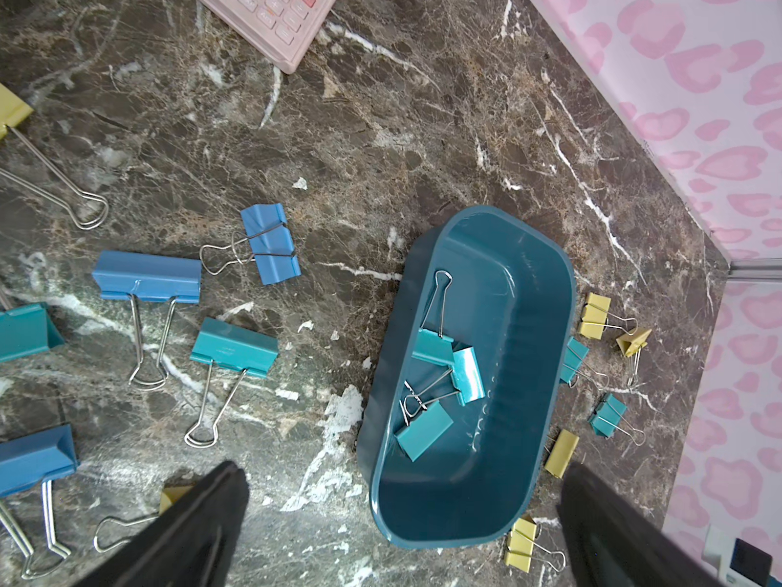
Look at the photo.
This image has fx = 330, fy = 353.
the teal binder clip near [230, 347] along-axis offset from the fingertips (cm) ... 11.8
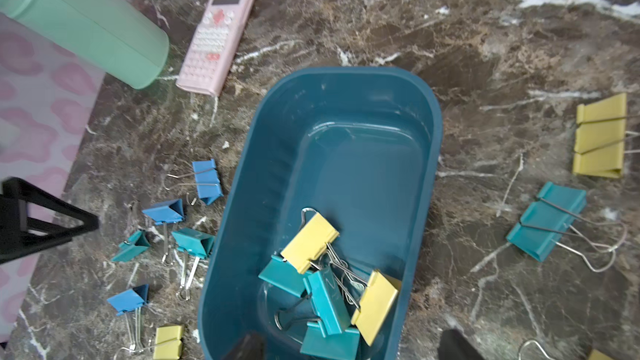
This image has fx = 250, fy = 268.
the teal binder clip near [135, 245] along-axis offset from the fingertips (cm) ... 21.9
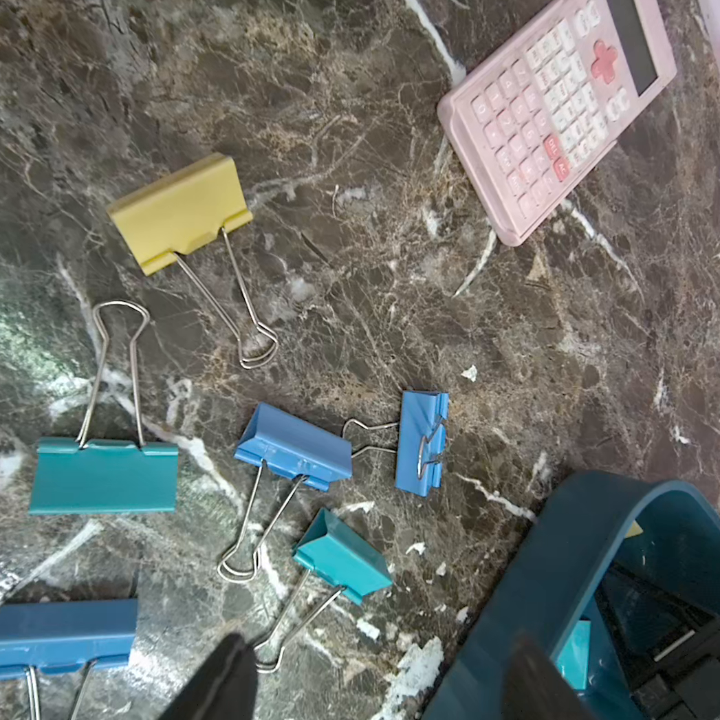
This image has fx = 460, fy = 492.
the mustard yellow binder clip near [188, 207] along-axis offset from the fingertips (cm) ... 13.4
